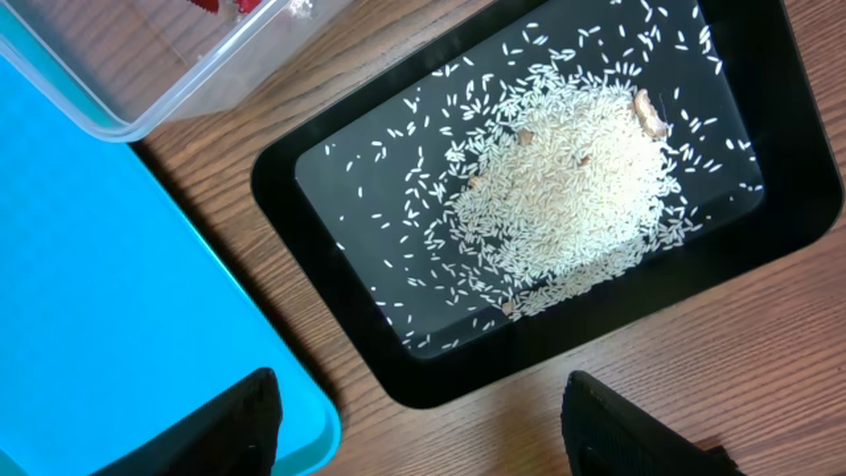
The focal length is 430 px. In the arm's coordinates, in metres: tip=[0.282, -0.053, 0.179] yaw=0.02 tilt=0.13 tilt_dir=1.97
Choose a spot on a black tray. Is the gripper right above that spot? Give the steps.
Black tray: pixel (764, 225)
Spot straight below the gripper: (435, 202)
Offset right in the image ≈ 0.199 m
Offset up in the image ≈ -0.008 m
Image right, in the arm's axes = (cos(yaw), sin(yaw)) = (cos(0.02), sin(0.02)) = (1.000, 0.020)
Image up, in the arm's axes = (-sin(yaw), cos(yaw)) = (-0.020, 1.000)
Move = offset right × image right + offset up × image up = 0.199 × (1.000, 0.020) + (-0.008) × (-0.020, 1.000) = (0.199, -0.004) m
Target = tip + move = (0.282, -0.053) + (0.199, -0.004) = (0.481, -0.057) m
Length of the move = √(0.199² + (-0.004)²) = 0.199 m
Lined up (within 0.02 m)? 0.199 ≥ 0.02, so no
